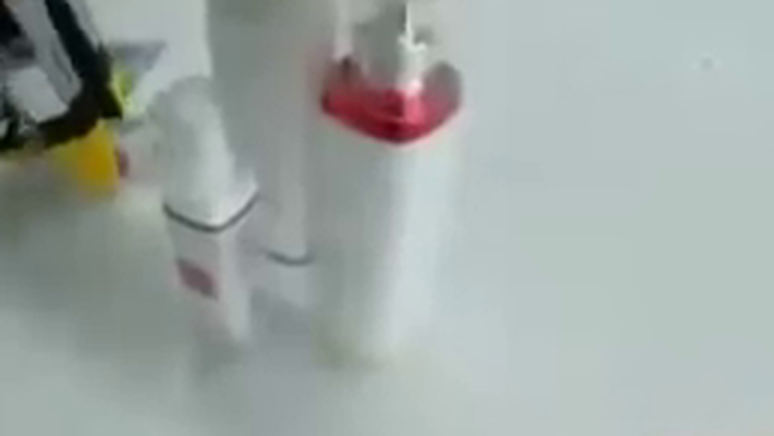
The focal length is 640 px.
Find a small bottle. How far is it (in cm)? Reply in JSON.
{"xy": [207, 189], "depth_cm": 21.0}
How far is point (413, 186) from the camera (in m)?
0.20
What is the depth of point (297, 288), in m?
0.29
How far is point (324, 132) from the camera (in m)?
0.20
